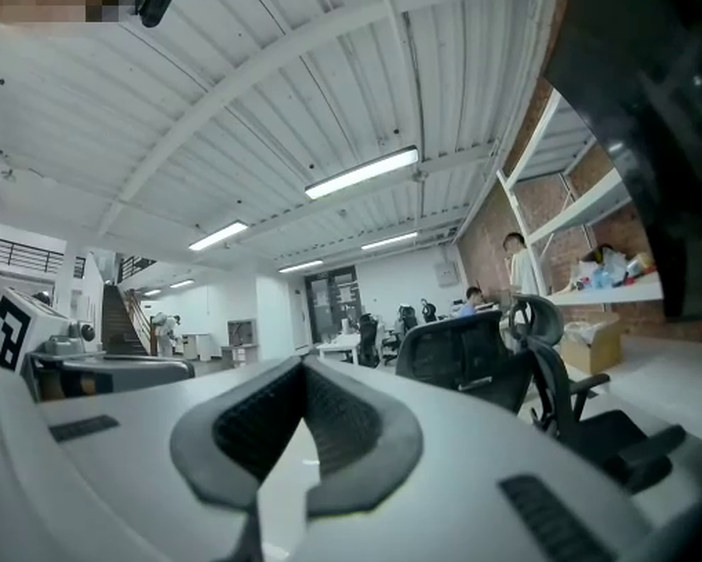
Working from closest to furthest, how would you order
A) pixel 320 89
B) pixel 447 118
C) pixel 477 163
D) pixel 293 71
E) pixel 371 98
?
1. pixel 293 71
2. pixel 320 89
3. pixel 371 98
4. pixel 447 118
5. pixel 477 163

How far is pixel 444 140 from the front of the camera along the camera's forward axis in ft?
6.975

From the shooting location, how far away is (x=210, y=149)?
4.873ft

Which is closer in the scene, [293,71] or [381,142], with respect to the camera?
[293,71]

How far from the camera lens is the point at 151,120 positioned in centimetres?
91.3

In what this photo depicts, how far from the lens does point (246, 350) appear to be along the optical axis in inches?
160.24

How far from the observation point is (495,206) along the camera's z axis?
2.827m

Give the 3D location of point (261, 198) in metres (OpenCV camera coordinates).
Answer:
(-1.202, -1.132, 2.517)

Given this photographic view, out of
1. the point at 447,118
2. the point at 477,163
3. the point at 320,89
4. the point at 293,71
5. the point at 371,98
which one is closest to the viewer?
the point at 293,71

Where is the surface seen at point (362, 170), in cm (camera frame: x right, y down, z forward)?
(13.6, -105.9, 186.7)

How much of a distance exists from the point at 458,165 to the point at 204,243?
3682 mm

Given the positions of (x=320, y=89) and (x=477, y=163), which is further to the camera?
(x=477, y=163)

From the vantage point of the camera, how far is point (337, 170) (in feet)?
7.701

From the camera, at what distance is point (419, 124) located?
1.833 metres

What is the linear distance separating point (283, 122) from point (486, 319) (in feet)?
6.613

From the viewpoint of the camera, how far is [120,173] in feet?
3.922

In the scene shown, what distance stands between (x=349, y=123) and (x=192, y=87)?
1407mm

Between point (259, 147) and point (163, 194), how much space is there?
1460 mm

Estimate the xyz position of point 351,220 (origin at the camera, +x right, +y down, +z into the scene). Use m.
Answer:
(0.019, -1.122, 3.779)

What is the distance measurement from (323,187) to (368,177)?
18.90 inches

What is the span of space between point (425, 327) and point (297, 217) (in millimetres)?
2846

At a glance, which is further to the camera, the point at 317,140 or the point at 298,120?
the point at 317,140

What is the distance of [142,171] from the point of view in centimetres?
123.1
